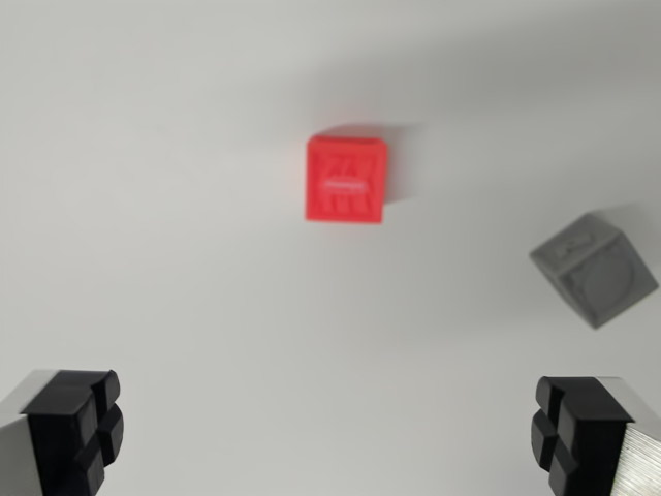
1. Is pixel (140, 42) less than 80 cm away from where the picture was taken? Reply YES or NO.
YES.
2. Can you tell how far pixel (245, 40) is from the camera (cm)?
About 37.9 cm.
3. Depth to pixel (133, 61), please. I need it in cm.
About 38.5 cm.
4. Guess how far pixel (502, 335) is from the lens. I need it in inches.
About 17.4 in.
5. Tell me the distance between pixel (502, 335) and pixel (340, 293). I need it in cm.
About 14.1 cm.
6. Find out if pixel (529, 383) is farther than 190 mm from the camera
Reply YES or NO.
YES.
